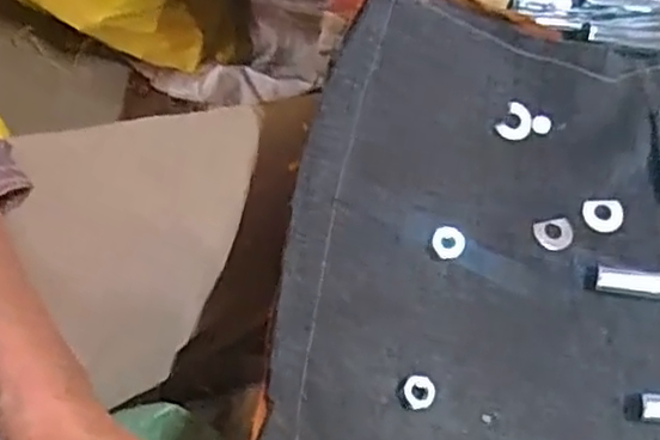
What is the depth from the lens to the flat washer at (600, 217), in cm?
36.5
